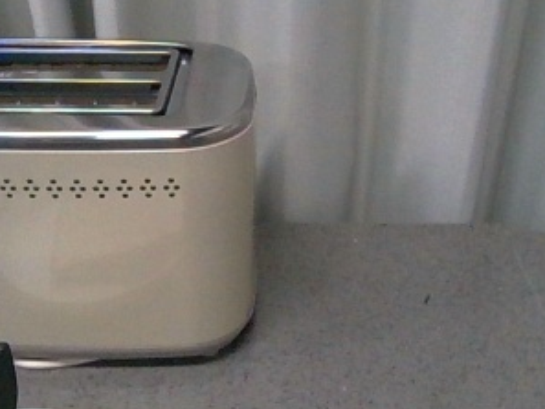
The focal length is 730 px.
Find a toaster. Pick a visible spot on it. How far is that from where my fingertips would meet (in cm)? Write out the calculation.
Where the fingertips would meet: pixel (298, 363), depth ≈ 10.0 cm
Toaster: pixel (54, 189), depth ≈ 42.0 cm
Forward = object depth − fingertip depth = 42.0 − 10.0 = 32.0 cm
Right of the fingertips ≈ -11.5 cm
Down from the fingertips ≈ -2.8 cm
Total distance = √(forward² + right² + down²) = √(32.0² + (-11.5)² + (-2.8)²) = 34.1 cm
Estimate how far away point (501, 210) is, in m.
0.696
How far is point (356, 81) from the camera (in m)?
0.640
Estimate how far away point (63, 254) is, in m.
0.445
